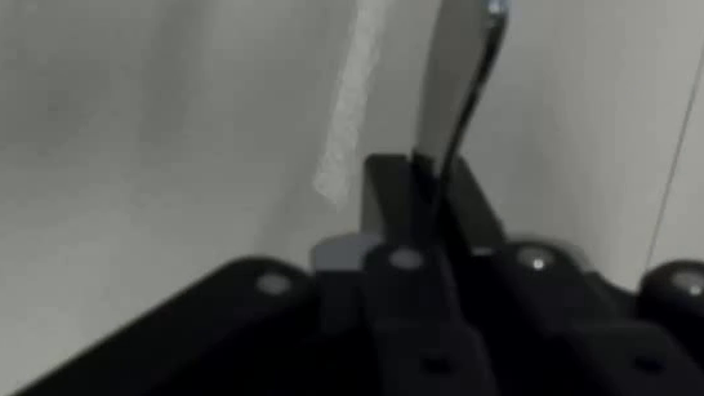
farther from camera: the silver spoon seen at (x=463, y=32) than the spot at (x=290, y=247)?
No
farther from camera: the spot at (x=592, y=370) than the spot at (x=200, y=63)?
No
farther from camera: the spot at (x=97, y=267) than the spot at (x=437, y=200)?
Yes
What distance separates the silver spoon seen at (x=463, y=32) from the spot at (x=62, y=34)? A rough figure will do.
81 millimeters
